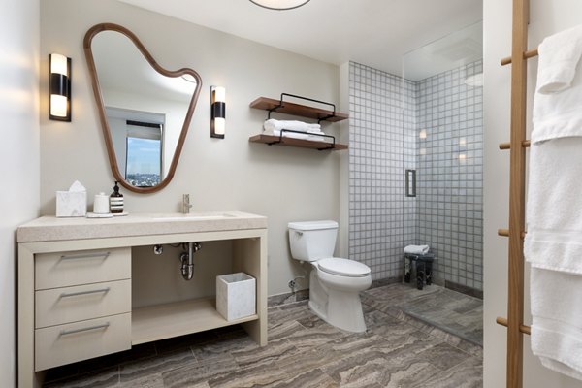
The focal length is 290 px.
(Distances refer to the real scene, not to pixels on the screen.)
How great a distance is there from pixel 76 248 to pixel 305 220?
1815 millimetres

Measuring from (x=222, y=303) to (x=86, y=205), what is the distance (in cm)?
110

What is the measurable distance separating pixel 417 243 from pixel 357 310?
1.12 metres

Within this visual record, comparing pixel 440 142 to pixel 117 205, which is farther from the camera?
pixel 440 142

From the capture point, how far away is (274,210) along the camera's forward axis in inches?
103

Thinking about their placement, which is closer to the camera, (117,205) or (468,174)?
(117,205)

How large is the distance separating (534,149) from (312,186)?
6.37 feet

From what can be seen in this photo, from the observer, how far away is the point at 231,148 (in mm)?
2404

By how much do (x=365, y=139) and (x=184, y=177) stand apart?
182 centimetres

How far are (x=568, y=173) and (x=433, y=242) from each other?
1.95 meters

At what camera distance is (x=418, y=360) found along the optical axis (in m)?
1.77

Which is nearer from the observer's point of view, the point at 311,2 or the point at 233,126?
the point at 311,2

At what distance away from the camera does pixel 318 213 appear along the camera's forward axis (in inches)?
113

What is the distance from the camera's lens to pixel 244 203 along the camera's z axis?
2465 mm

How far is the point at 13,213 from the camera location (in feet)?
4.27

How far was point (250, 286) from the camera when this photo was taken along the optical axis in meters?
1.94

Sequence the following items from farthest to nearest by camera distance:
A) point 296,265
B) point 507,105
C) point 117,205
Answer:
point 296,265
point 117,205
point 507,105

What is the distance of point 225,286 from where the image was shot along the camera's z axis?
1.90m

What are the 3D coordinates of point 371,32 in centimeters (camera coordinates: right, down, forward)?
(67, -134, 238)

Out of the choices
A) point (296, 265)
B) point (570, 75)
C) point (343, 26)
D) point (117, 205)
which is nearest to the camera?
point (570, 75)

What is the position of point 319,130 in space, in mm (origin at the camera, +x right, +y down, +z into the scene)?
(263, -584, 2643)

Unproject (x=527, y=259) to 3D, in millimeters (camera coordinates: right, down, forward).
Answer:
(835, 232, 1017)

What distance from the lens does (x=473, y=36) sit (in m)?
2.21
